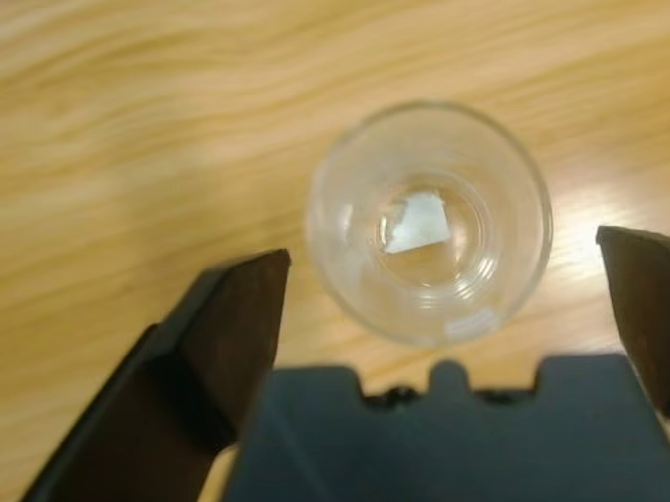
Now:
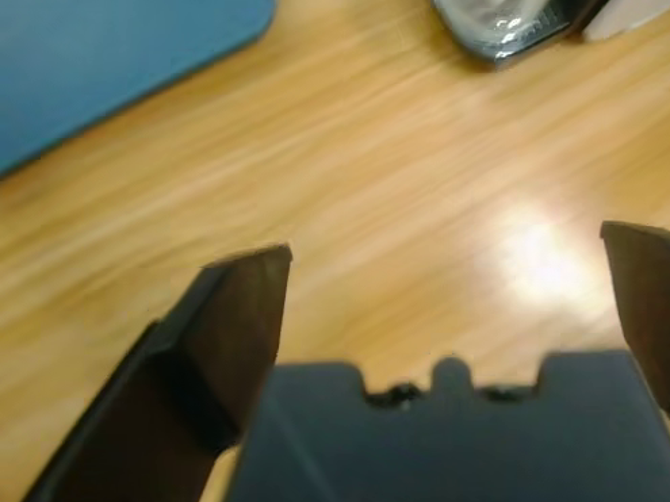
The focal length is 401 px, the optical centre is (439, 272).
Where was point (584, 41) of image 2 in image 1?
out of view
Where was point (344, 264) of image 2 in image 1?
[364, 110]
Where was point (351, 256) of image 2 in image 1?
[375, 101]
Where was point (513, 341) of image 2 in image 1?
[567, 270]
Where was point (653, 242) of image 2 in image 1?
on the gripper
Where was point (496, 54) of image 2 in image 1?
out of view
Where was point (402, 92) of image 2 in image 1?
out of view
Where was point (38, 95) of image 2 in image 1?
out of view
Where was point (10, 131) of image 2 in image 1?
out of view
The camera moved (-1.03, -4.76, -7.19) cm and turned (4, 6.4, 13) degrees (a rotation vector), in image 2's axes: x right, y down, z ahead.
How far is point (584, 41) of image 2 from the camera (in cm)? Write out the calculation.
In image 1: out of view, so can't triangulate
Depth ≈ 29.9 cm
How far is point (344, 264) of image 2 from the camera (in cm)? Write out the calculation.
In image 1: (364, 110)
Lens distortion: small
Without the rotation = (364, 110) rotated by (-4, -6.4, -13) degrees = (287, 163)
Disparity in y = 163 - 264 = -101 px
Pixels from centre = 163 - 272 = -109 px
Depth = (focal length × move down - pixels from centre × move ahead) / disparity = (401 × (-4.76) - (-109) × (-7.19)) / (-101) = (-1908.76 - 783.71) / (-101) = -2692.47 / (-101) = 26.7 cm
